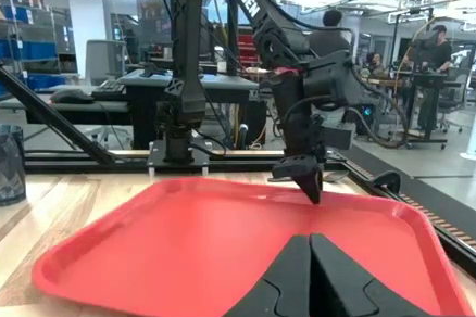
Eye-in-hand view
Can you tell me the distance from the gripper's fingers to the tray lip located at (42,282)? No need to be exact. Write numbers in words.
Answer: thirty-three centimetres
